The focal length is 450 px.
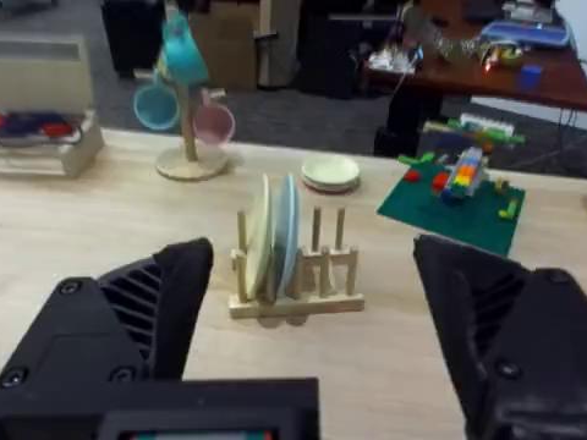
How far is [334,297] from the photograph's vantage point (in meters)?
0.424

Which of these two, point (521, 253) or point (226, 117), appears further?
point (226, 117)

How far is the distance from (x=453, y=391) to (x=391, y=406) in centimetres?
5.4

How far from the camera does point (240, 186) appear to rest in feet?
1.986

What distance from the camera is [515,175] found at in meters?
0.652

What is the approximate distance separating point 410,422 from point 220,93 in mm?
452

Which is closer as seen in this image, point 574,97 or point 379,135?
point 574,97

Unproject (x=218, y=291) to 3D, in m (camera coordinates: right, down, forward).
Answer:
(-0.074, 0.071, 0.448)

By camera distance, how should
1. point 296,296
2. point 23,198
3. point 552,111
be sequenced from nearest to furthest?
1. point 296,296
2. point 23,198
3. point 552,111

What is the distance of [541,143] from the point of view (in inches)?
104.86

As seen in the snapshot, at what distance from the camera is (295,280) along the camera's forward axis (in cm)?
42.0

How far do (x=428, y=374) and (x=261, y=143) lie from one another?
2.329m

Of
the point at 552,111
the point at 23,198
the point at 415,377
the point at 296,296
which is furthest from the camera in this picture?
the point at 552,111

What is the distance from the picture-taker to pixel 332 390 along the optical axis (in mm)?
365

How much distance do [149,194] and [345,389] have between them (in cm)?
35.8

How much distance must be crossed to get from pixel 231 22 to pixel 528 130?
207.0cm

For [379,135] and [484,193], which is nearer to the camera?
[484,193]

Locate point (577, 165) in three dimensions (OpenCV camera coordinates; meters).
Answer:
(1.629, -0.312, 2.494)

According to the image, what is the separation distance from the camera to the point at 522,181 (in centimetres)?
63.7

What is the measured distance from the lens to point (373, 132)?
279.0 centimetres

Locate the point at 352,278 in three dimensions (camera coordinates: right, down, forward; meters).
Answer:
(0.056, 0.054, 0.417)

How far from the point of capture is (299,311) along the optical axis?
42.4 cm

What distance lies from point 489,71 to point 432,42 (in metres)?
0.203
